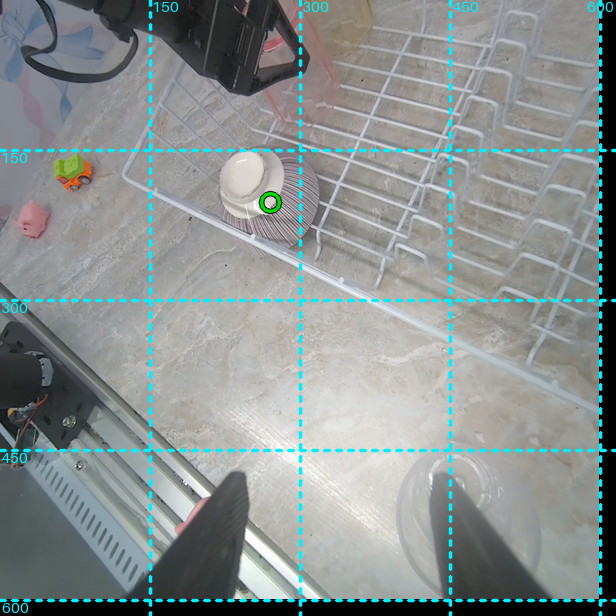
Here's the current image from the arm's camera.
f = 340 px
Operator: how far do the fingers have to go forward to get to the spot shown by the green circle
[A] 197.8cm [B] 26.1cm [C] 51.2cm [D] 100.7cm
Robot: B
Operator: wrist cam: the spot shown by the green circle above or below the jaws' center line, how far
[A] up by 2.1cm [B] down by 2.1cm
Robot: A
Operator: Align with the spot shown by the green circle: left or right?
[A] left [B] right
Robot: A
